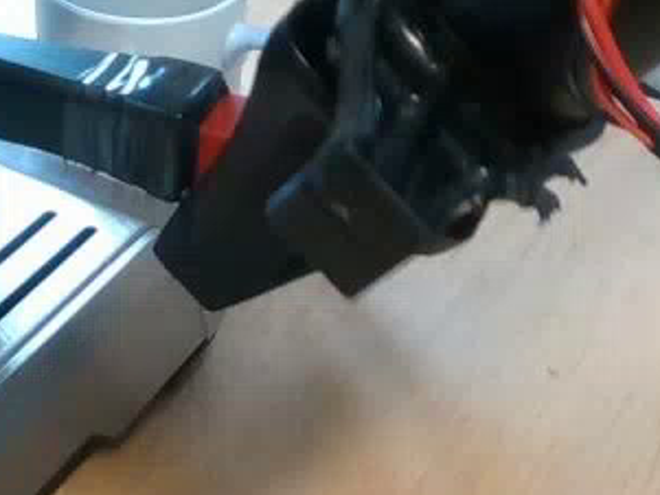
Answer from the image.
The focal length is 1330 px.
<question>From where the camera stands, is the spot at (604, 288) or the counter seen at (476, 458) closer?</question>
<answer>the counter seen at (476, 458)</answer>
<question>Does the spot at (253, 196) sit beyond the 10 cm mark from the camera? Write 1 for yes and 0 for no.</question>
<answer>1</answer>
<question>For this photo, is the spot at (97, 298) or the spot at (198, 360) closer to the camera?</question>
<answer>the spot at (97, 298)</answer>
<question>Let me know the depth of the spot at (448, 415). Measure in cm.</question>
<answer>45.7 cm</answer>
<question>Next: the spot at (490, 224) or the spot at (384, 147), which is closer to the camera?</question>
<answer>the spot at (384, 147)</answer>
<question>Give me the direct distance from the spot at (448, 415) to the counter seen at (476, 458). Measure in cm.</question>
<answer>2.1 cm</answer>
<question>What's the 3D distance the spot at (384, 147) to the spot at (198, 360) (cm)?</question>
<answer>26.0 cm</answer>
